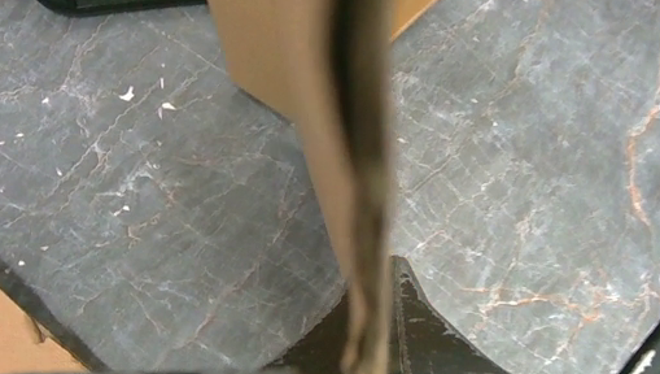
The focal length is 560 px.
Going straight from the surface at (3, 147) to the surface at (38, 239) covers 60 mm.
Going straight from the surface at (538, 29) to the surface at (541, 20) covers 11 mm.
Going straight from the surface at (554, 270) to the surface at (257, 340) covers 213 mm.
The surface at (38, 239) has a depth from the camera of 332 mm.
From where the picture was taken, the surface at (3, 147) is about 346 mm away.
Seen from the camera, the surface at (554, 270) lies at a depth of 388 mm.
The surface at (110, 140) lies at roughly 360 mm from the camera.
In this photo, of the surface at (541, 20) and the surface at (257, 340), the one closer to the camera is the surface at (257, 340).
